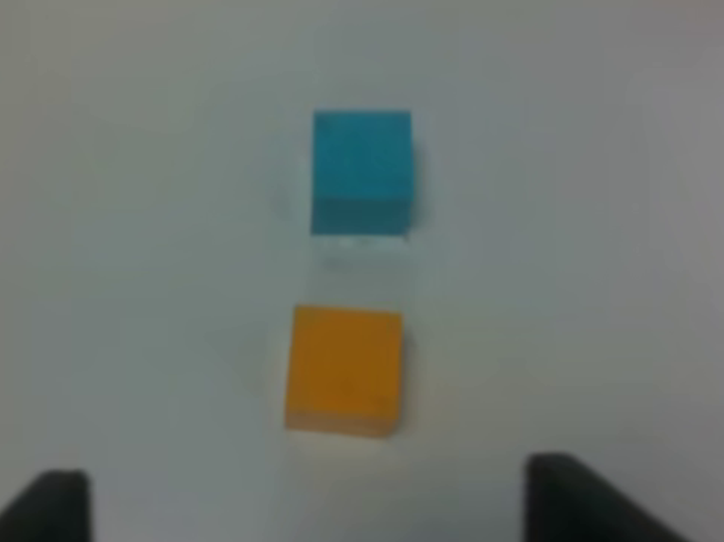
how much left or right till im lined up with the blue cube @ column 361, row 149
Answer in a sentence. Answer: To be in line with the blue cube @ column 361, row 149, the fingertips should slide 42 mm to the right.
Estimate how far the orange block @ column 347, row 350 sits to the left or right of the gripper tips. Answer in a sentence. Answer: Measured left/right from the fingertips, the orange block @ column 347, row 350 sits 32 mm to the right.
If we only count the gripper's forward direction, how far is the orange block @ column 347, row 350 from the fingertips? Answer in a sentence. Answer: Along the tool axis, the orange block @ column 347, row 350 sits beyond the tool tip by 196 mm.
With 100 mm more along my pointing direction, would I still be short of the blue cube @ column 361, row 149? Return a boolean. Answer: True
